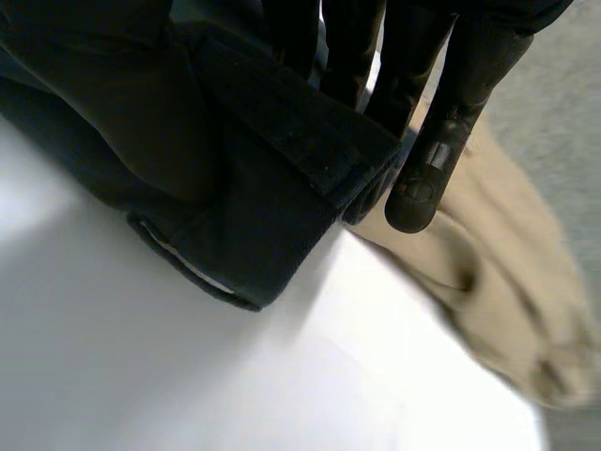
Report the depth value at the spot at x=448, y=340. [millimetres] Somewhere near 245 millimetres.
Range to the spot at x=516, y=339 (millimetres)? Its depth is about 241 millimetres.
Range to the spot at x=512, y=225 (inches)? Roughly 9.9 inches from the viewpoint.
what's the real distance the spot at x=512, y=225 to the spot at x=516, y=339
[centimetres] Around 7.6 centimetres, point to point.
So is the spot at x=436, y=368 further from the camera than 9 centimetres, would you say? yes
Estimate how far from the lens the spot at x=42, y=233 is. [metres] I'd say 0.132 metres.
